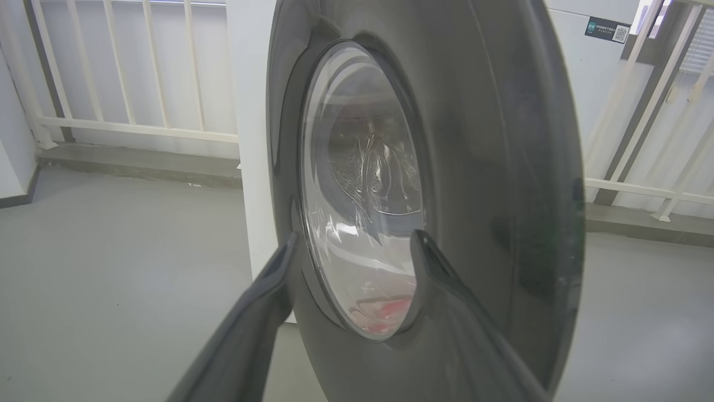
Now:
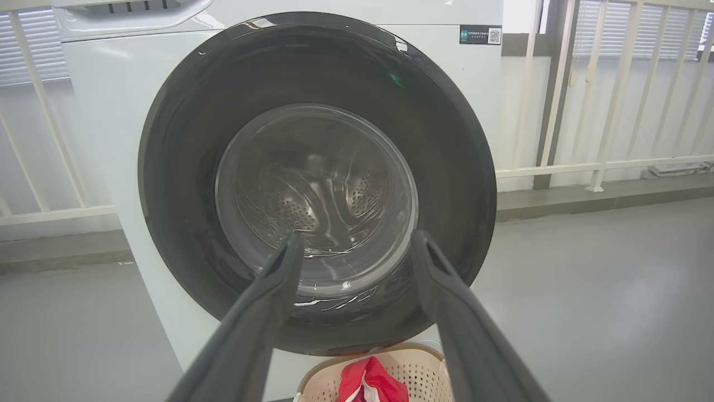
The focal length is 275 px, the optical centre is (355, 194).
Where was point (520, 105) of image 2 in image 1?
[606, 111]
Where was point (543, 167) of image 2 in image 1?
[612, 182]
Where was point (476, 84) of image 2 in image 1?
[589, 78]
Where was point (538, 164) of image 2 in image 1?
[607, 177]
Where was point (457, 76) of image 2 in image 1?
[573, 66]
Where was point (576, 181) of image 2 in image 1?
[643, 205]
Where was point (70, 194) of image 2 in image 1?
[156, 113]
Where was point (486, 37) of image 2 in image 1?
[612, 33]
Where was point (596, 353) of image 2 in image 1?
[621, 368]
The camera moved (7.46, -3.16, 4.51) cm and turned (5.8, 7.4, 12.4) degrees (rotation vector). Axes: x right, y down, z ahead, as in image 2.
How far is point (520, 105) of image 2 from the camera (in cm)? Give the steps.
Same point in image 1: (606, 111)
Lens distortion: too large to triangulate
Estimated depth ≈ 135.3 cm
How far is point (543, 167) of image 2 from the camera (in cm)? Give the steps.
Same point in image 1: (612, 182)
Lens distortion: too large to triangulate
Estimated depth ≈ 147.5 cm
